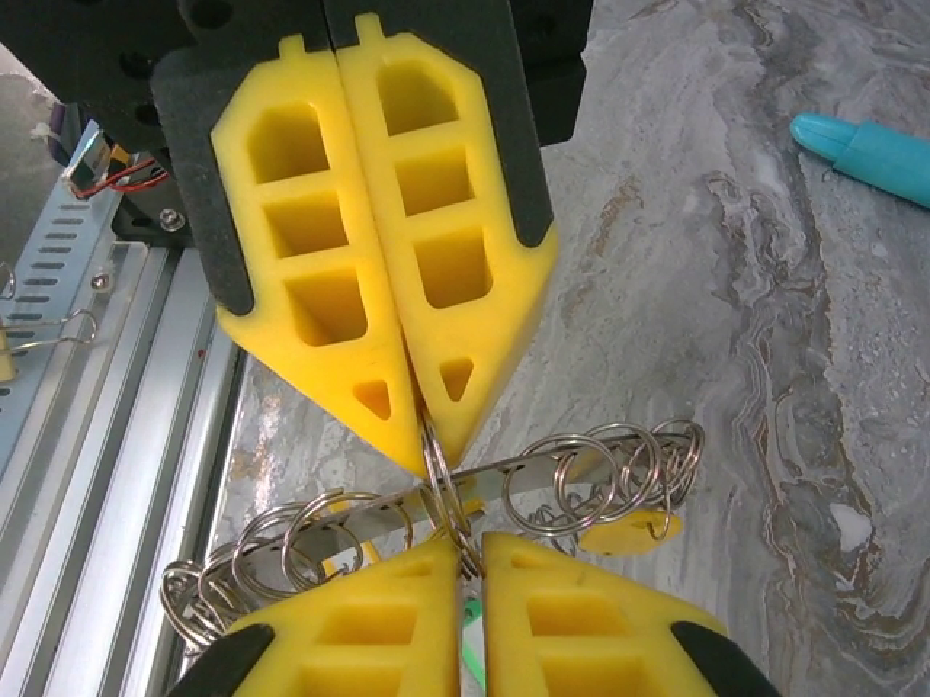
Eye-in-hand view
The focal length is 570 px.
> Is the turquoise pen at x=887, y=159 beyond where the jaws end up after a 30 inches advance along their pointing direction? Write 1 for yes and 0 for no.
0
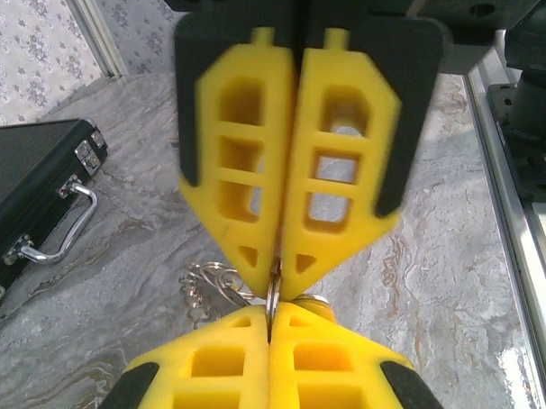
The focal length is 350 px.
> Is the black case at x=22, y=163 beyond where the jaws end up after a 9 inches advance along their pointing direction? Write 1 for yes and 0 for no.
1
